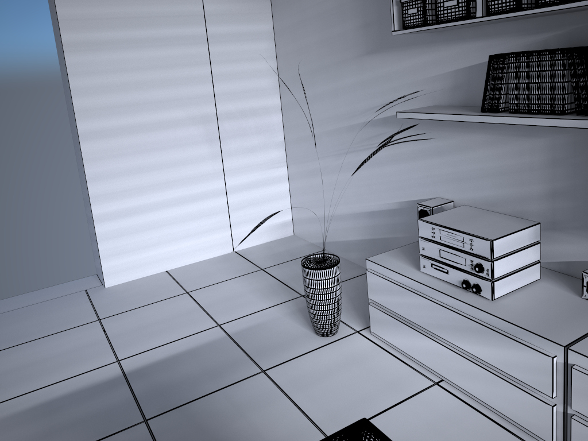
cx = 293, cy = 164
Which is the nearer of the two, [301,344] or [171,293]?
[301,344]

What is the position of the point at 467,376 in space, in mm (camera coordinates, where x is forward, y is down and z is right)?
(2208, 926, 755)

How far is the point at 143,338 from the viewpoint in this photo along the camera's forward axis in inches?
120

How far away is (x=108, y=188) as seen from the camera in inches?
148

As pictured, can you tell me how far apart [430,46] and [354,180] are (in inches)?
47.3

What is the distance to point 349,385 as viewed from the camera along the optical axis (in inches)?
95.1

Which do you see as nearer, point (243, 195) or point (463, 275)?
point (463, 275)

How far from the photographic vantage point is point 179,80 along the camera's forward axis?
3946 millimetres

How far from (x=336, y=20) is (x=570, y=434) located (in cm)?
270

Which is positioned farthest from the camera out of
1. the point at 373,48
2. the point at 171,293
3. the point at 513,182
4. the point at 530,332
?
the point at 171,293

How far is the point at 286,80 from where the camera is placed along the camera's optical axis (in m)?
4.27

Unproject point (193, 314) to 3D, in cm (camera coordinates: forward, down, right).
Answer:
(328, 98, -65)

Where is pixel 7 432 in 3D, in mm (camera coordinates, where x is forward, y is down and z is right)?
(2314, 1225, -1311)

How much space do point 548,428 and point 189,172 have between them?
2.97 m

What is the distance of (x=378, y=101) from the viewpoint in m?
3.28

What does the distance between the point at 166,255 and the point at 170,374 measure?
151 cm

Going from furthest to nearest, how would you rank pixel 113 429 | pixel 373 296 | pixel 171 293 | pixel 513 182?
pixel 171 293
pixel 373 296
pixel 513 182
pixel 113 429

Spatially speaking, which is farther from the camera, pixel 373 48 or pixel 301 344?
pixel 373 48

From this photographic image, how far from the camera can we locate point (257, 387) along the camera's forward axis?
2.46 meters

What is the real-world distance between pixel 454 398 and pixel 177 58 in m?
2.97

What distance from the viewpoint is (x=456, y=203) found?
9.38 feet

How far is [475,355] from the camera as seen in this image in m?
2.14

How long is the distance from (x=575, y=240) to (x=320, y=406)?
1.37 metres
